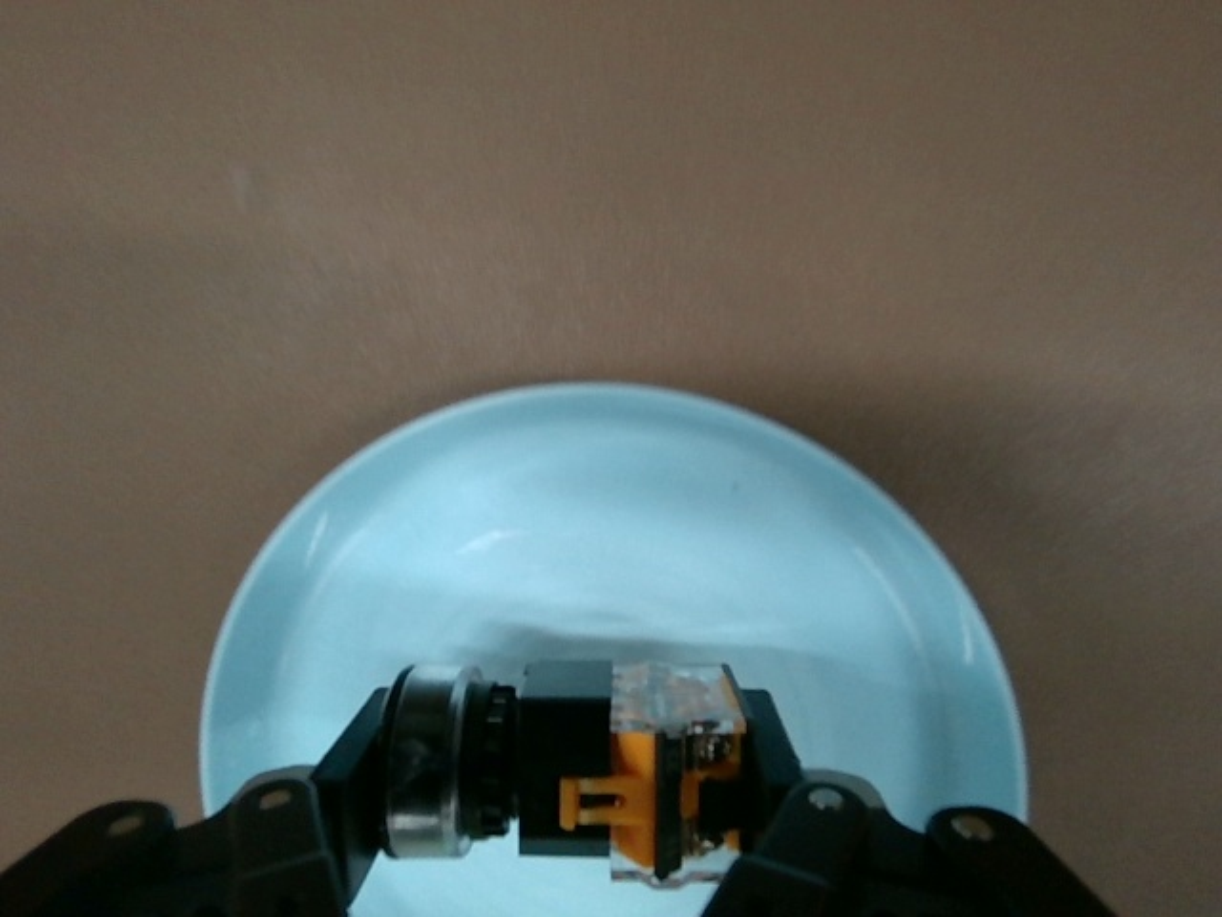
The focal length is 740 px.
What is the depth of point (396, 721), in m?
0.133
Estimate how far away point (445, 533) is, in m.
0.172
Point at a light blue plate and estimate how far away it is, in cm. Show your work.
Pixel: (520, 526)
Opposite edges: (238, 594), (977, 608)
Size in the image = sqrt((977 - 238)**2 + (608 - 594)**2) = 739 px
Actual size ~ 16.1 cm
Distance from the camera = focal length * actual size / size in the image = 740 * 16.1 / 739 = 16.1 cm
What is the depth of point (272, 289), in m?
0.175
